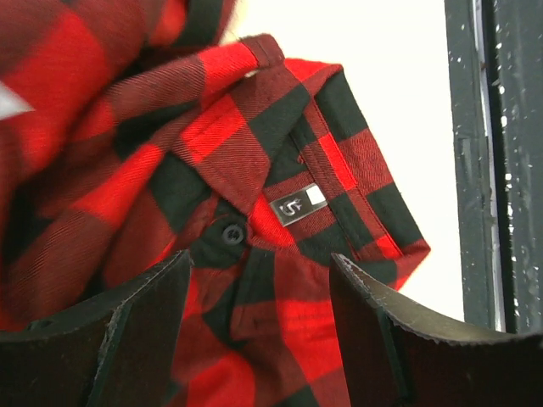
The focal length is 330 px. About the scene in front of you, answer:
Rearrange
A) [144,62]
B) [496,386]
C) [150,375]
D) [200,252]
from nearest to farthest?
1. [496,386]
2. [150,375]
3. [144,62]
4. [200,252]

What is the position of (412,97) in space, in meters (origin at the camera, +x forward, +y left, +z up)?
(0.233, -0.096, 0.077)

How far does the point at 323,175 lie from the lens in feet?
0.682

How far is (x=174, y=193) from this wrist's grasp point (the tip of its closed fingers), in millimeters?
52

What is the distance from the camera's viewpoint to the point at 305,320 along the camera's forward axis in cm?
19.5

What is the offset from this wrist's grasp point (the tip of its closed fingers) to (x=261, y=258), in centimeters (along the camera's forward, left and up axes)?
(3.5, 0.0, -0.4)

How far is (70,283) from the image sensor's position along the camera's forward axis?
0.407 feet

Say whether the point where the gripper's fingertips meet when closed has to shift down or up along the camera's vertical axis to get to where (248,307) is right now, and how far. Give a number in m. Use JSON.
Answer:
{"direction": "down", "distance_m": 0.033}

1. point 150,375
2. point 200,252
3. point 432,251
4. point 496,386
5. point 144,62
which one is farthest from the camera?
point 432,251

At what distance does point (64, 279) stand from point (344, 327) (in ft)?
0.343

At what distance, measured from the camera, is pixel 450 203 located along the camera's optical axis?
0.775 feet

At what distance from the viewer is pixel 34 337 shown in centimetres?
5.8

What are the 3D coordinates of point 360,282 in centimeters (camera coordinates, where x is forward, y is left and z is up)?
(10.6, -2.7, -2.5)

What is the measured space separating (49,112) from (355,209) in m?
0.164

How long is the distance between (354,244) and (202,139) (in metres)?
0.113

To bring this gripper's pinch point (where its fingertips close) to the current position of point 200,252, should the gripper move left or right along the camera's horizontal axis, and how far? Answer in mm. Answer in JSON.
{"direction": "left", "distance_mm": 33}

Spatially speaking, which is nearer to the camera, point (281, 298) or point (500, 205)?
point (281, 298)

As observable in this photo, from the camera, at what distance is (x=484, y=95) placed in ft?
0.812

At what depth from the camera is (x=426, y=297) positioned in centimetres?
22.8

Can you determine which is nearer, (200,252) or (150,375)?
(150,375)

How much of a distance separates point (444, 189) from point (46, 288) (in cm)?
23.8

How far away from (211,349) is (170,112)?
0.412ft

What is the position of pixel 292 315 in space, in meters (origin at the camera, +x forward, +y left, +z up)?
(0.193, -0.009, -0.064)

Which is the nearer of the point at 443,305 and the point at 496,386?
the point at 496,386

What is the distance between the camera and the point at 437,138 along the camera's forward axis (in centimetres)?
23.6

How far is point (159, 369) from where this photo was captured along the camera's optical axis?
0.109m

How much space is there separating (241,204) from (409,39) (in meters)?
0.175
